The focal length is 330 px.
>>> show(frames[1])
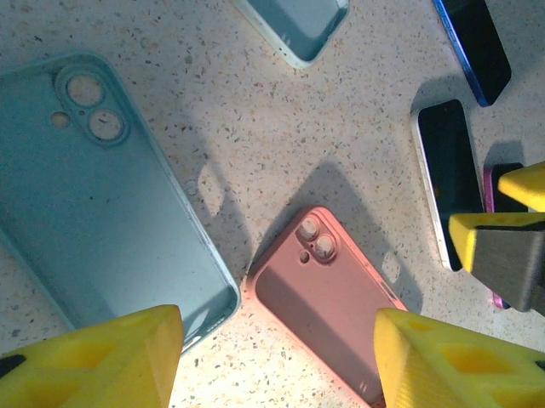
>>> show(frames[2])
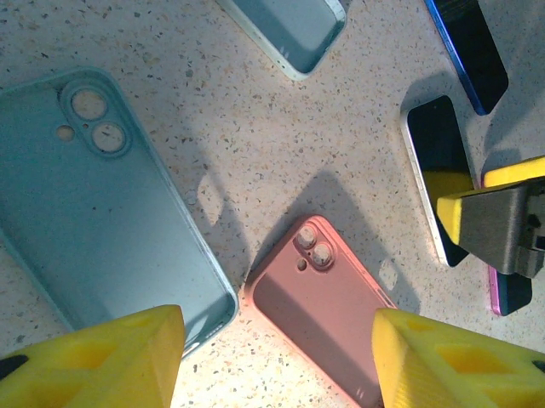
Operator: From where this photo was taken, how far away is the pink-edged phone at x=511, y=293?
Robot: 340 mm from the camera.
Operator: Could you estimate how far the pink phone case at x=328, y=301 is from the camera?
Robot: About 227 mm.
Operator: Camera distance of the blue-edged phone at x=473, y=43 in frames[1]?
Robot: Roughly 321 mm from the viewpoint.
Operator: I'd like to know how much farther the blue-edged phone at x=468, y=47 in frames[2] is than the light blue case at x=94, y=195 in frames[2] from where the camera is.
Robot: 165 mm, approximately.
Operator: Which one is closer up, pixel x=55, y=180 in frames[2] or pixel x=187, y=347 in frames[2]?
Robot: Closer: pixel x=55, y=180 in frames[2]
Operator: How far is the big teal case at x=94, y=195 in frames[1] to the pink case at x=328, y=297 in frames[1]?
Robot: roughly 153 mm
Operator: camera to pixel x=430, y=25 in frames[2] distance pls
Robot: Close to 310 mm.
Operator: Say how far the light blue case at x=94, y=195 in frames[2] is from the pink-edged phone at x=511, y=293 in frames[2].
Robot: roughly 391 mm
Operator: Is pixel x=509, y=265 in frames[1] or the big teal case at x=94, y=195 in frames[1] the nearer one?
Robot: The closer one is the big teal case at x=94, y=195 in frames[1].
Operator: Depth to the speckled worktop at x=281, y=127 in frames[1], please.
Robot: Maybe 213 mm.
